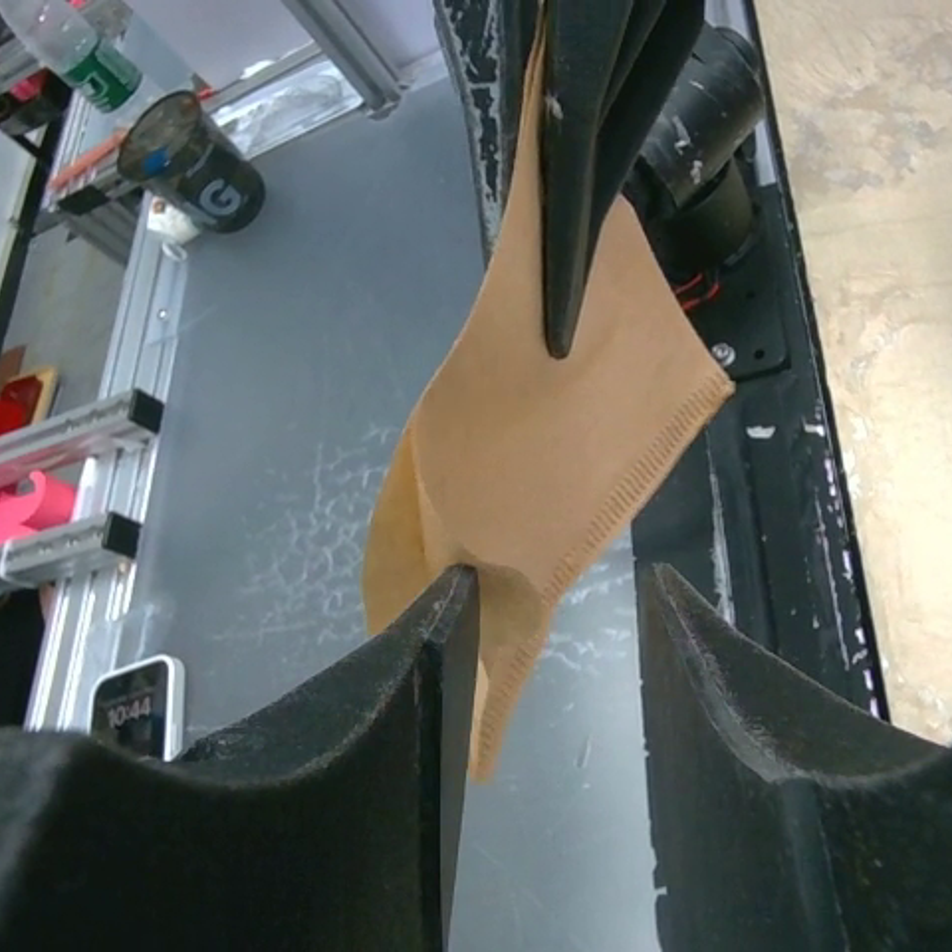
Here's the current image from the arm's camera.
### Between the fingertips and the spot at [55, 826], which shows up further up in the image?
The fingertips

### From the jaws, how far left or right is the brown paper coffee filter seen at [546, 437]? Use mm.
Left: 2 mm

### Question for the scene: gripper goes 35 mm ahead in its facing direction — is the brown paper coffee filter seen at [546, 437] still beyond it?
No

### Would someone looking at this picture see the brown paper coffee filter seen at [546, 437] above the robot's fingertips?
Yes

